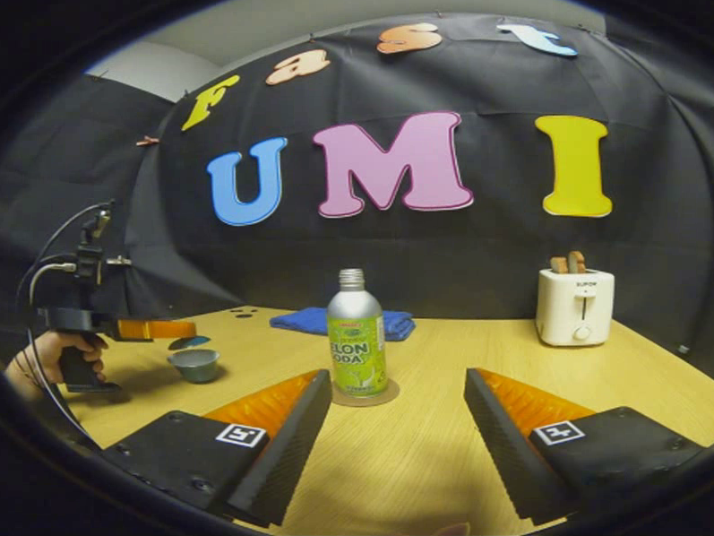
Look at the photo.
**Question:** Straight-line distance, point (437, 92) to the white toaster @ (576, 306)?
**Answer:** Around 0.588 metres

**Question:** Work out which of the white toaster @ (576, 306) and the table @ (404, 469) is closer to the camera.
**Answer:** The table

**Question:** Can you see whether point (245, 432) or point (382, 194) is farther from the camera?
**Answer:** Point (382, 194)

